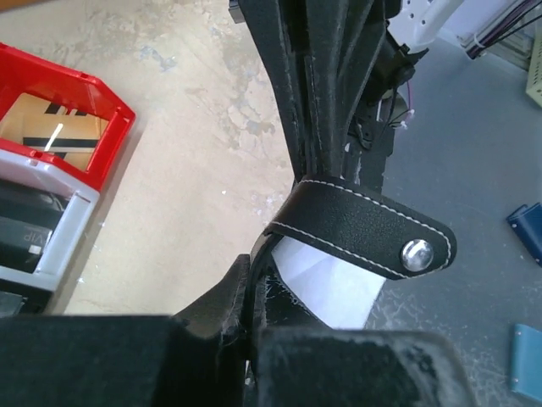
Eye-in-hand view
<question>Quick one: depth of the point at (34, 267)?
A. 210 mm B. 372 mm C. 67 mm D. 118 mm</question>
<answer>B. 372 mm</answer>
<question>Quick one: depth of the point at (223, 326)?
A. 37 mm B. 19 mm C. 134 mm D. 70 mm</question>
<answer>D. 70 mm</answer>
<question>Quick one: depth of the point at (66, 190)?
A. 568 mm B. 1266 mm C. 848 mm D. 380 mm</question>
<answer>D. 380 mm</answer>
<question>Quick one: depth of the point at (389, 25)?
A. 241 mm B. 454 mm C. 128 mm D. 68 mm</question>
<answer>B. 454 mm</answer>
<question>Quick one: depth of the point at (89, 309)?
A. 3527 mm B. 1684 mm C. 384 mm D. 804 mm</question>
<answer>C. 384 mm</answer>
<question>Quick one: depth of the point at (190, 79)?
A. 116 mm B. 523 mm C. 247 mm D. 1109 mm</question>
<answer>B. 523 mm</answer>
